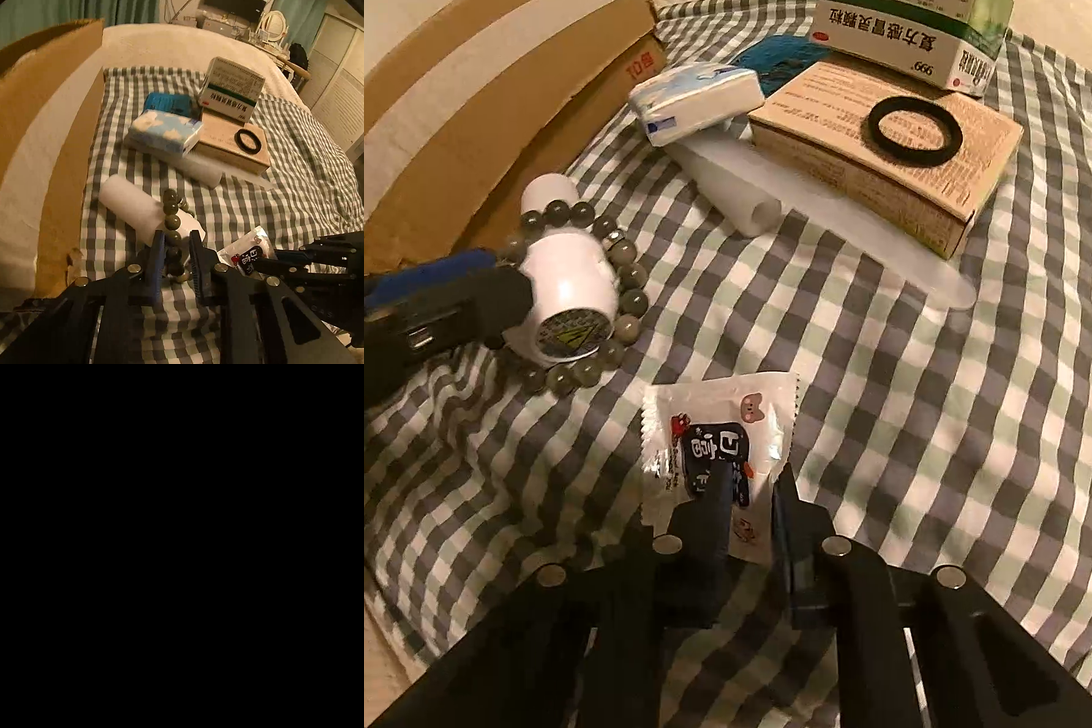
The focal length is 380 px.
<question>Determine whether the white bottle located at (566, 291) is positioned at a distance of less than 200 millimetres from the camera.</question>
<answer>Yes</answer>
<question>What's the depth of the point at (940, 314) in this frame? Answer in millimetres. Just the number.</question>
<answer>111</answer>
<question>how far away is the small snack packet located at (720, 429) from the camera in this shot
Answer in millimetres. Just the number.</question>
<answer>113</answer>
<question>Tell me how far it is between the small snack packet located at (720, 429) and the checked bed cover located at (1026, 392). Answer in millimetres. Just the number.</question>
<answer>99</answer>
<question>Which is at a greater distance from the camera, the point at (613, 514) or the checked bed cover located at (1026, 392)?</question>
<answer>point at (613, 514)</answer>
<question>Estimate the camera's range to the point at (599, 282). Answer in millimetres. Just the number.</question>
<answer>126</answer>
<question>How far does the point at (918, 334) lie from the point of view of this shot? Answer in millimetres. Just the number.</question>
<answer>111</answer>
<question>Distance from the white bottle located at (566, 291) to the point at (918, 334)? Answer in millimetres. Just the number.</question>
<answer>118</answer>
